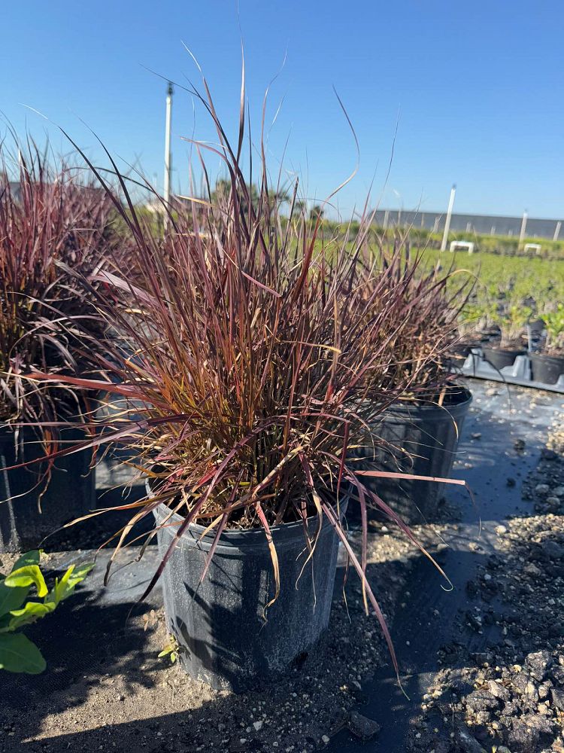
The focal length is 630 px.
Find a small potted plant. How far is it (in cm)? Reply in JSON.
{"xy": [426, 390], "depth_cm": 132.6}
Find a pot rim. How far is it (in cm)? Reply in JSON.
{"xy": [246, 533], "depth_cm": 85.1}
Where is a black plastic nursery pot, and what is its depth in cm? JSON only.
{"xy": [244, 599], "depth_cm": 89.3}
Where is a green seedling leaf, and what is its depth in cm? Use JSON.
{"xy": [28, 614], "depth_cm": 87.0}
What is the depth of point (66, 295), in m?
1.300
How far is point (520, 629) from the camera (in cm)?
112.3
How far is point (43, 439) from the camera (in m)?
1.197
